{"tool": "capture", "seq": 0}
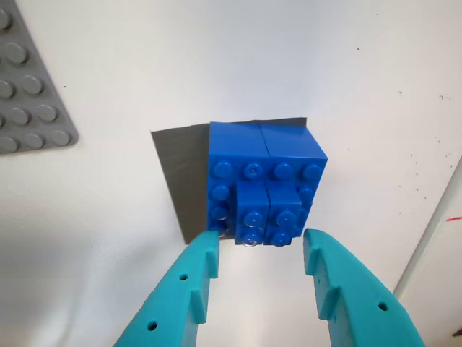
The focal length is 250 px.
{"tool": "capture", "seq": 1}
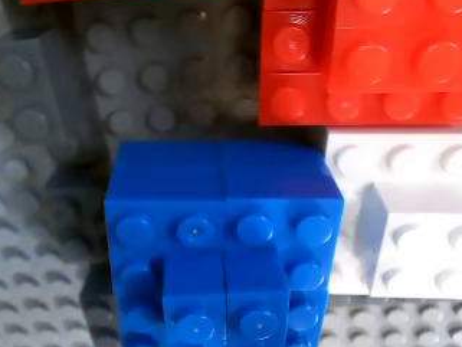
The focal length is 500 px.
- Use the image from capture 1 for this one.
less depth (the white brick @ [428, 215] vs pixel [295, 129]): The white brick @ [428, 215].
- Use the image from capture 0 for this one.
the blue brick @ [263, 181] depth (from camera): 67 mm.
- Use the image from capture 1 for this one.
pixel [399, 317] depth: 111 mm.
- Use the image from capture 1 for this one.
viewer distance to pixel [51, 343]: 118 mm.
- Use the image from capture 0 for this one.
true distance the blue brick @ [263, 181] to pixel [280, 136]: 16 mm.
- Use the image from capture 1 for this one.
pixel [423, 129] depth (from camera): 74 mm.
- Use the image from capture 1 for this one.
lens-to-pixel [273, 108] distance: 70 mm.
